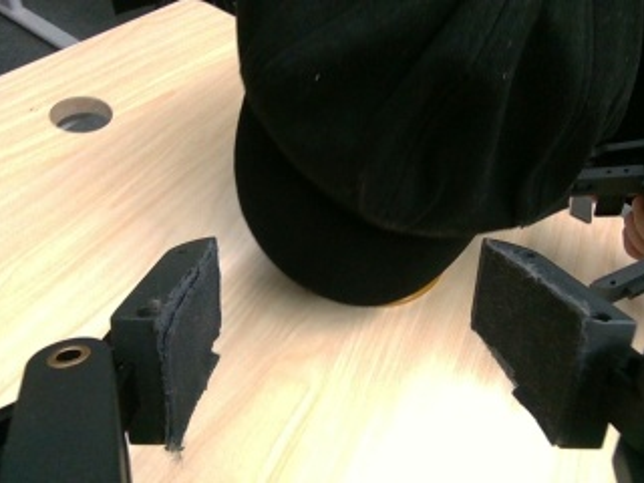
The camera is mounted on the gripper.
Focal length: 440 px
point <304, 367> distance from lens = 0.286 m
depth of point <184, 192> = 0.351 m
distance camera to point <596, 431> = 0.074 m
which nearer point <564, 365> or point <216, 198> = Point <564, 365>
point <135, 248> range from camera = 0.309 m
